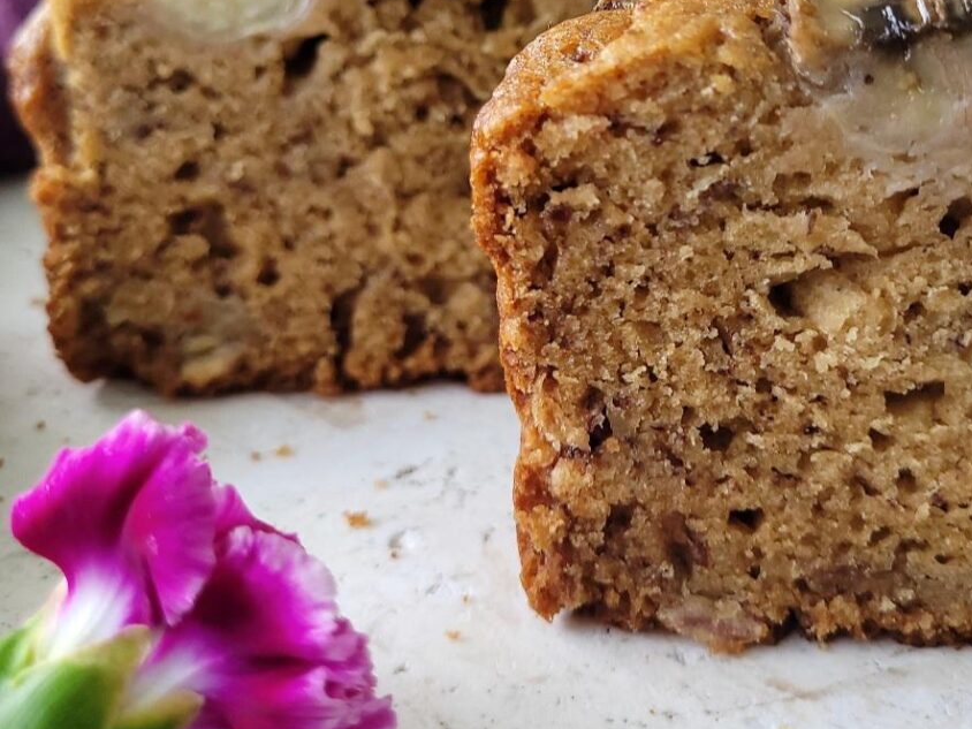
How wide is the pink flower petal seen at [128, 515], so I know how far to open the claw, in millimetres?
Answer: 18 millimetres
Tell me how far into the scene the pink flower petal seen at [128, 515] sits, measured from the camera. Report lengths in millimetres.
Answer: 178 millimetres
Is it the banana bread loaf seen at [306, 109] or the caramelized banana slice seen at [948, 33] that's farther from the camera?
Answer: the banana bread loaf
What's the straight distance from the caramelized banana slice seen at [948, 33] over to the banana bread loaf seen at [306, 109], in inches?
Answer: 4.1 inches
